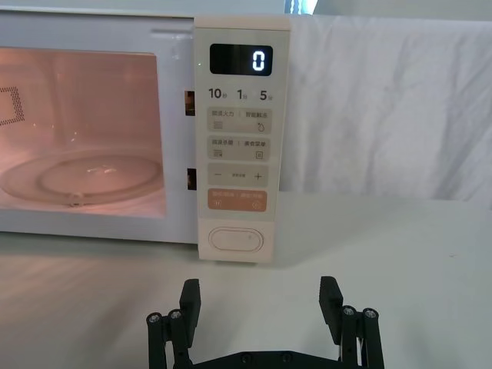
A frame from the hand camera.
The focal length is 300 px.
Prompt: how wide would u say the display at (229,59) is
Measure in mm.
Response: 23

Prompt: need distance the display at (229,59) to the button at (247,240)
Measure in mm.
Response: 178

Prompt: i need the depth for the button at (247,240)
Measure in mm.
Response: 322

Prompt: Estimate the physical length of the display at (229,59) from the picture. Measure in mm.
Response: 52

